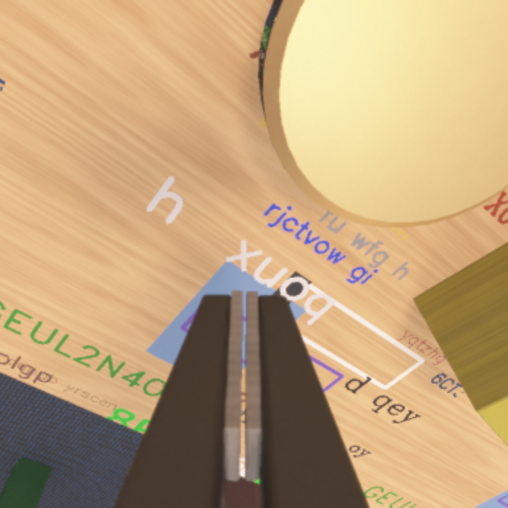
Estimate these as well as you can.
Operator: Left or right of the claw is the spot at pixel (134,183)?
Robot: left
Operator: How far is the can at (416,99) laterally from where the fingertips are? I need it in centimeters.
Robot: 4.3 right
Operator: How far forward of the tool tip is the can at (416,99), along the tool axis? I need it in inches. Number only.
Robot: 1.6
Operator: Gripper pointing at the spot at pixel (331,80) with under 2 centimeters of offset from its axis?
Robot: No.
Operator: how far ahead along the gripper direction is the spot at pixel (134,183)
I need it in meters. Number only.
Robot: 0.073
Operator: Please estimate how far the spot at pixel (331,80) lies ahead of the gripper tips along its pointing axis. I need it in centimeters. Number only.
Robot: 4.1
